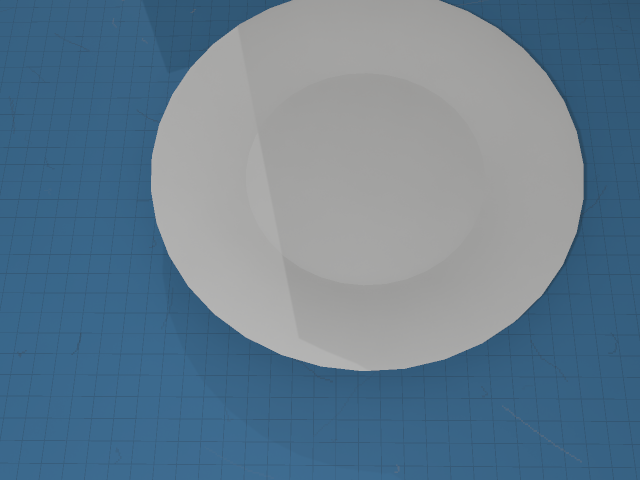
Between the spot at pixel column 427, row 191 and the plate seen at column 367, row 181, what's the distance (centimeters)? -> 2.9cm
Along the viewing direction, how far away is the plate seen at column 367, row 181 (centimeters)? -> 41.6cm
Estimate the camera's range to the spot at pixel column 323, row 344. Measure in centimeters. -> 37.2cm
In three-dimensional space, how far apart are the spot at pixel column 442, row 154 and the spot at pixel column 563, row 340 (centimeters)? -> 10.7cm
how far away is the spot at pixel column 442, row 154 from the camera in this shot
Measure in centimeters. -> 42.1cm
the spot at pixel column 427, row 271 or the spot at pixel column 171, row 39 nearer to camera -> the spot at pixel column 427, row 271
